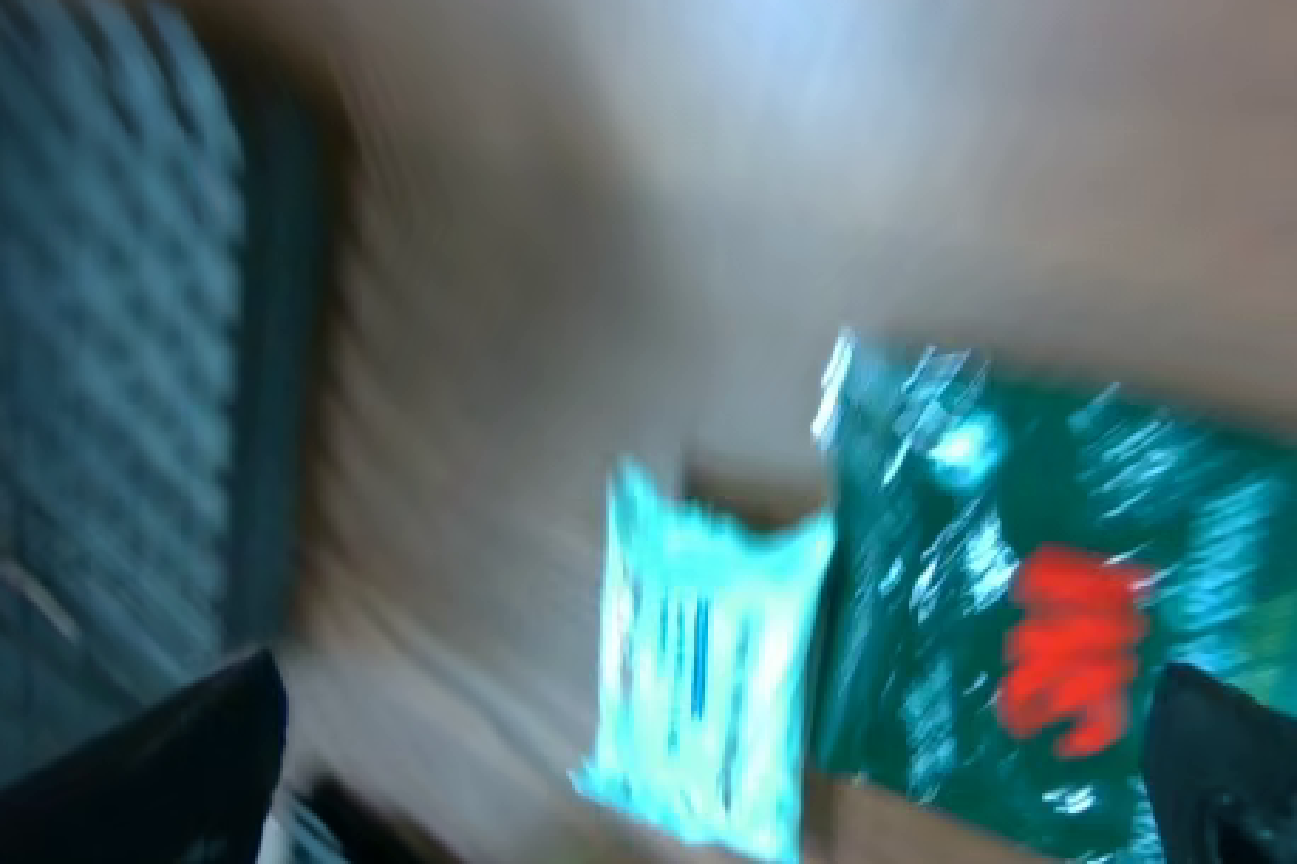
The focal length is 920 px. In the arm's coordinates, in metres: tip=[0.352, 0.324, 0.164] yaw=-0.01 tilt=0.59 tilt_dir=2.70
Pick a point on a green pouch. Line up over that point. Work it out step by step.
Green pouch: at (1094, 539)
Spot straight below the gripper: (1059, 397)
Offset right in the image: about 0.012 m
Offset up in the image: about -0.035 m
Image right, in the arm's axes = (cos(yaw), sin(yaw)) = (cos(-0.01), sin(-0.01)) = (1.000, -0.010)
Image up, in the arm's axes = (-sin(yaw), cos(yaw)) = (0.010, 1.000)
Move = offset right * image right + offset up * image up = 0.012 * (1.000, -0.010) + (-0.035) * (0.010, 1.000) = (0.012, -0.035) m
Goal = tip + move = (0.352, 0.324) + (0.012, -0.035) = (0.364, 0.289) m
Length of the move = sqrt(0.012^2 + (-0.035)^2) = 0.037 m
Lined up before moving (within 0.02 m)? 0.037 >= 0.02, so no
